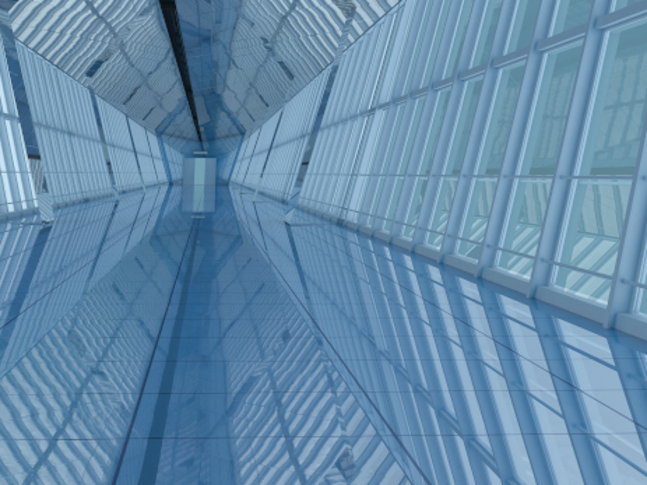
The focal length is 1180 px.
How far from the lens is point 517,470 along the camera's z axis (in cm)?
458

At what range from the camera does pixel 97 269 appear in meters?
13.2

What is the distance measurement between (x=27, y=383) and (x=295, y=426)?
5.24 feet

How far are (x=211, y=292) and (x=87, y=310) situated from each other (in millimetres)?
1621

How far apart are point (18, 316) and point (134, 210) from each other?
24.5 m

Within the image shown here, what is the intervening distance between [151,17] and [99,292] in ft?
38.5

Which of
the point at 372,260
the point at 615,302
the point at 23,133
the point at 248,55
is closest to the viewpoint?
the point at 615,302

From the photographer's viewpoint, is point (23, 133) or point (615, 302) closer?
point (615, 302)

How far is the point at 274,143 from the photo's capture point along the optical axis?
43808mm

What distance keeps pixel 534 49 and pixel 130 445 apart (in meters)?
8.49

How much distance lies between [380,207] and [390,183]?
40cm

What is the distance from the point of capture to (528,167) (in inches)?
987

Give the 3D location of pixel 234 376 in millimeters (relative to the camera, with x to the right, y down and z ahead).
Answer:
(-439, 603, 6465)

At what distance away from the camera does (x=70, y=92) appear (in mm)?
43048

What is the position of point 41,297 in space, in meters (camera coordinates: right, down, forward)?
(-2.25, 0.39, 10.27)

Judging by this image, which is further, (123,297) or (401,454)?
(123,297)

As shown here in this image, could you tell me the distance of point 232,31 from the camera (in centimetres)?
2504

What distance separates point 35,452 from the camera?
479 cm

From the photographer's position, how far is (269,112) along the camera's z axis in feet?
206

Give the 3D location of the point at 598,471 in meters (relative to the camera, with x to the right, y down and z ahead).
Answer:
(0.93, 0.71, 4.56)

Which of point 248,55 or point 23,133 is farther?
point 248,55

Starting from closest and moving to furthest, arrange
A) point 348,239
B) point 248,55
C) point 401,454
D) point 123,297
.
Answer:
point 401,454
point 123,297
point 348,239
point 248,55

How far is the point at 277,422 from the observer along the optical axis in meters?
5.34
